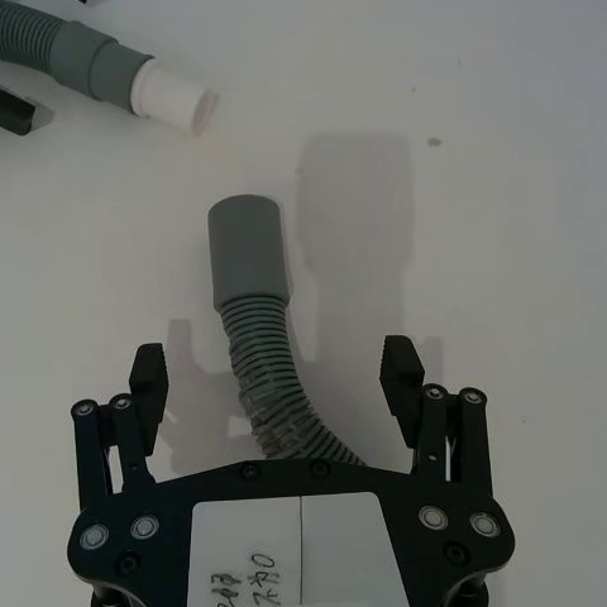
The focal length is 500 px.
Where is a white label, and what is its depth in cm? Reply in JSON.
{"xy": [299, 551], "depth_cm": 9.7}
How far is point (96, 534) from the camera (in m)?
0.10
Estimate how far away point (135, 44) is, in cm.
24.6
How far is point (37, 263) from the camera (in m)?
0.21
